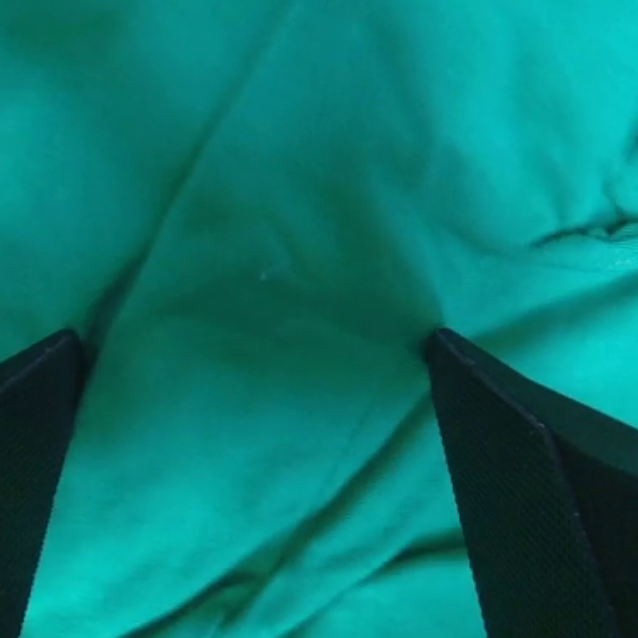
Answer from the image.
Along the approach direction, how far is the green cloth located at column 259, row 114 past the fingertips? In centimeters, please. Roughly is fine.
3 cm
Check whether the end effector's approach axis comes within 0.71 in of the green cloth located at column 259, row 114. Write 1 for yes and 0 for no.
0
